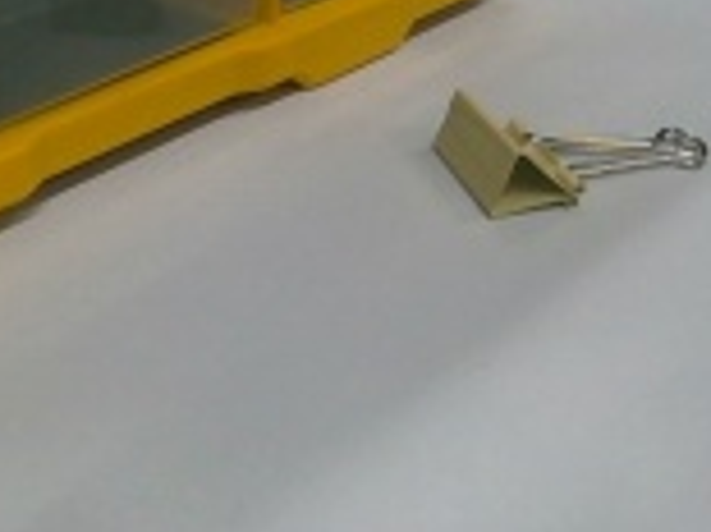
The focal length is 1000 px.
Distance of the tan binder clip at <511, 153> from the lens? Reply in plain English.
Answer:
The distance between the camera and the tan binder clip at <511, 153> comes out to 11.0 in.
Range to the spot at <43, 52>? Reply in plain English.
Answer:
The spot at <43, 52> sits 10.4 in from the camera.
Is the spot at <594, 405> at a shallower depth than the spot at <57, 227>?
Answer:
Yes
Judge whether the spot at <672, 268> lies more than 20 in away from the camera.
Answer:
No
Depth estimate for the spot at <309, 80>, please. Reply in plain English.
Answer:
Measured from the camera, the spot at <309, 80> is 13.4 in away.
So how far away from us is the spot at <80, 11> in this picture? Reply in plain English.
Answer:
From the viewpoint of this photo, the spot at <80, 11> is 10.5 in away.
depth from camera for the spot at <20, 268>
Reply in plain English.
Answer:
The camera sees the spot at <20, 268> at a depth of 9.9 in.
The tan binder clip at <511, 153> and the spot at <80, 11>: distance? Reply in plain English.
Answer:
Measured point to point, the tan binder clip at <511, 153> and the spot at <80, 11> are 4.9 in apart.
